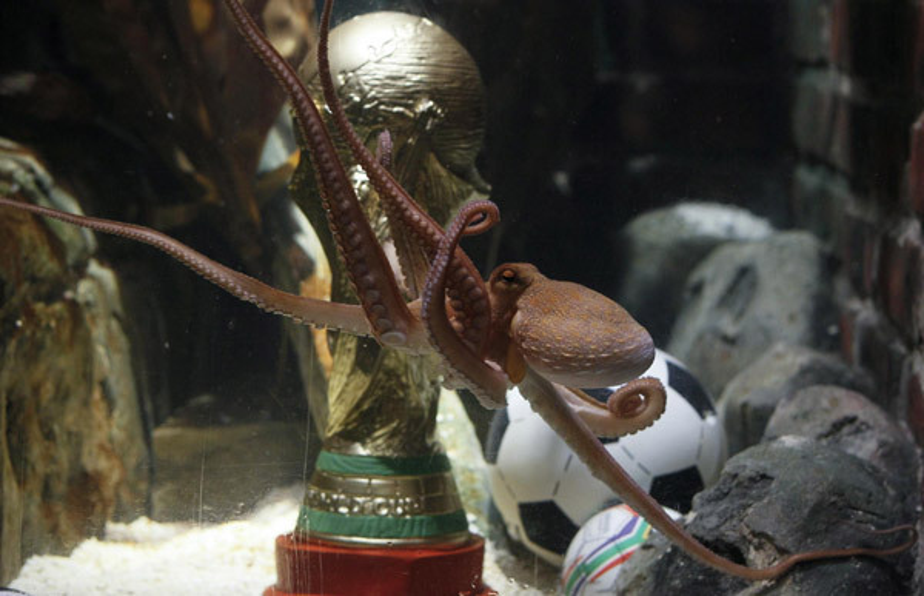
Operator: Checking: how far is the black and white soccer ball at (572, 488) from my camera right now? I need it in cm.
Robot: About 102.3 cm
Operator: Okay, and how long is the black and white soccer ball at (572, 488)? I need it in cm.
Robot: About 17.6 cm
